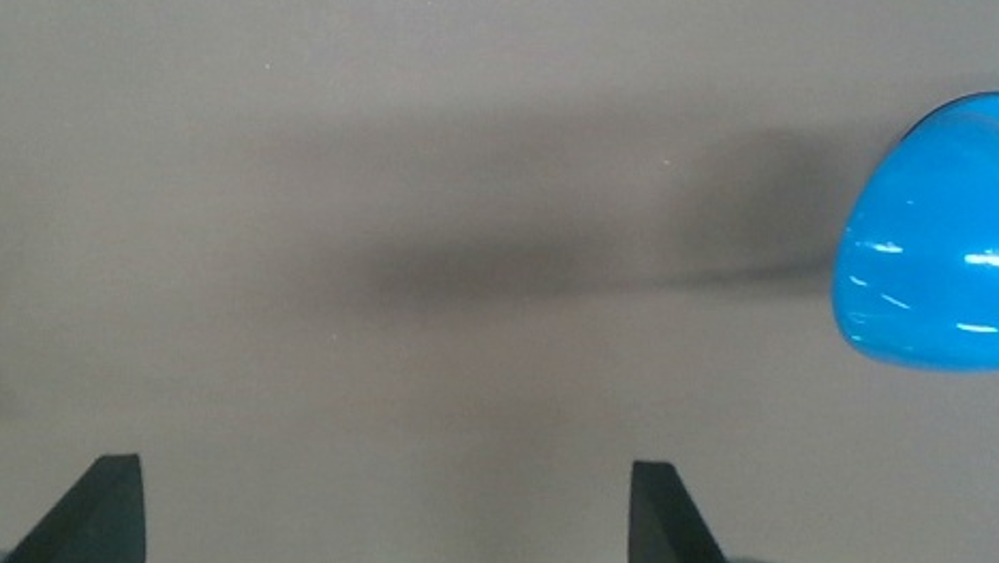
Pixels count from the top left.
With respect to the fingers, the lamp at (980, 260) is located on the right.
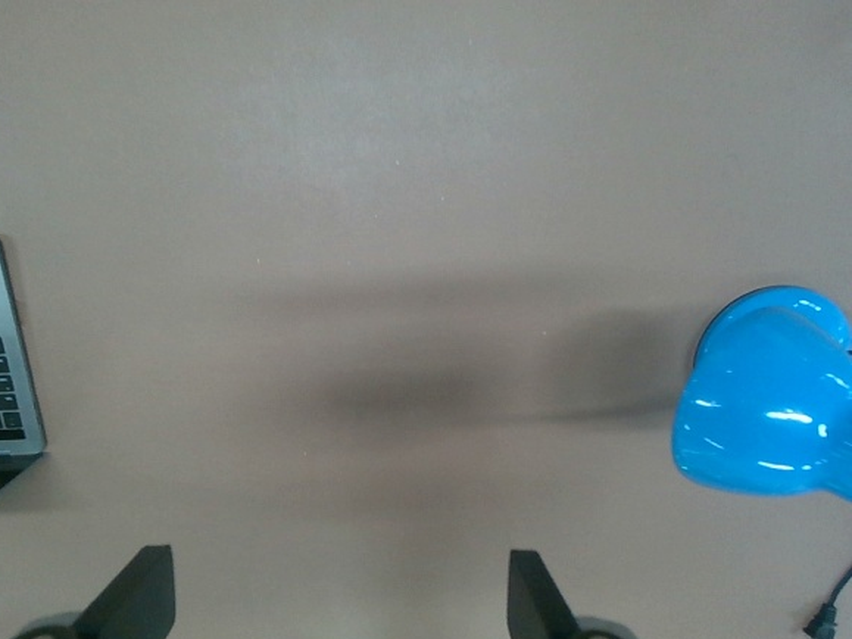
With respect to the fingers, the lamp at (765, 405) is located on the right.
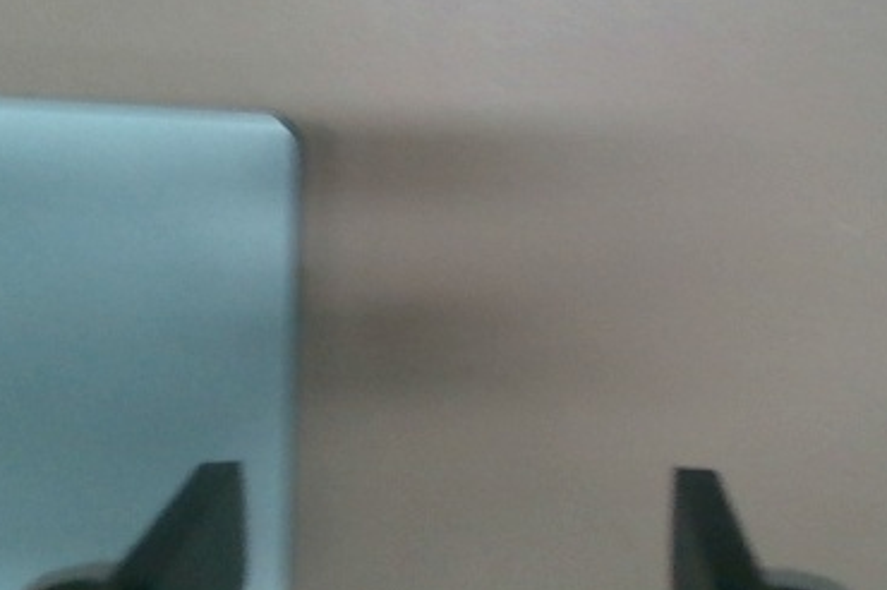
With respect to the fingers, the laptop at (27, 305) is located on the left.
